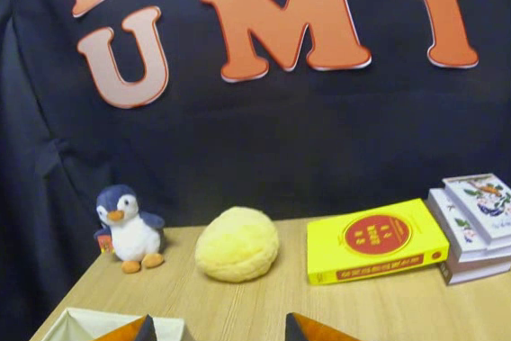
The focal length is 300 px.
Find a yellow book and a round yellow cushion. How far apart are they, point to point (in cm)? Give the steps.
Yellow book: pixel (376, 240), depth ≈ 48.3 cm
Round yellow cushion: pixel (237, 244), depth ≈ 51.5 cm
Gap across the image ≈ 25.6 cm
Depth gap = 51.5 - 48.3 = 3.2 cm
Straight-line distance = √(gap across the image² + depth gap²) = √(25.6² + 3.2²) = 25.8 cm
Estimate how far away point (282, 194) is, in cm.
77.6
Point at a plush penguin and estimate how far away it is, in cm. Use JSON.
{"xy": [128, 228], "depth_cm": 64.5}
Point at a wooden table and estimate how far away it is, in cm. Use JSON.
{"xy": [442, 332], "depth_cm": 30.7}
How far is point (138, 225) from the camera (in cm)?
65.3
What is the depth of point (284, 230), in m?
0.667
